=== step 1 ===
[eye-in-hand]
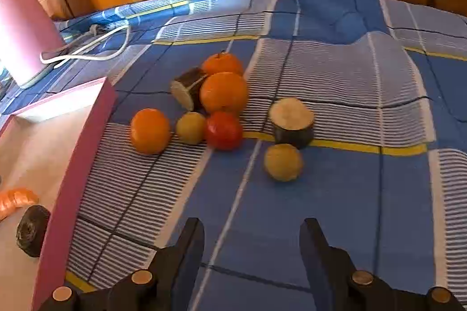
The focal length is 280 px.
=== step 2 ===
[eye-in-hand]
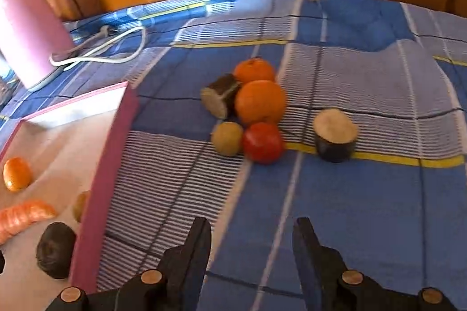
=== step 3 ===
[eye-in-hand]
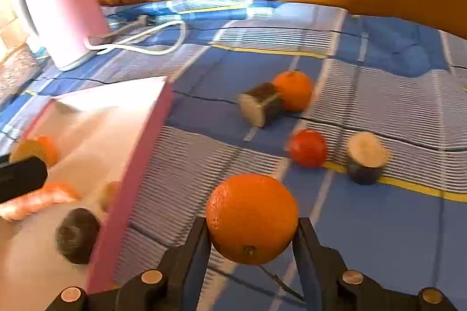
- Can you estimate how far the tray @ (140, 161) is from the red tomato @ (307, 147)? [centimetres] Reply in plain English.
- A straight line from the red tomato @ (307, 147) to the tray @ (140, 161) would be 14cm long.
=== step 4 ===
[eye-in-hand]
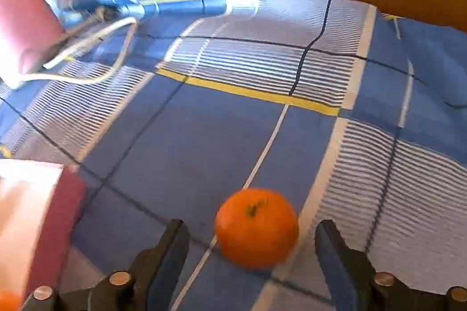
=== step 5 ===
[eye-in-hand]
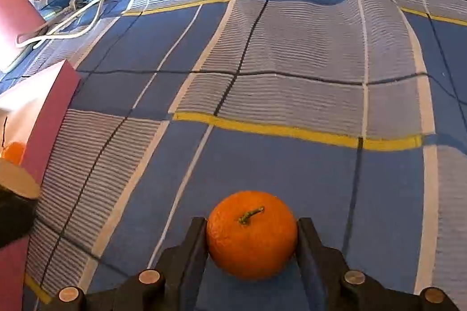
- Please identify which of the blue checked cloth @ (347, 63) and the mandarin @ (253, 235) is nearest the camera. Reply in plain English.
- The nearer to the camera, of the blue checked cloth @ (347, 63) and the mandarin @ (253, 235), is the mandarin.
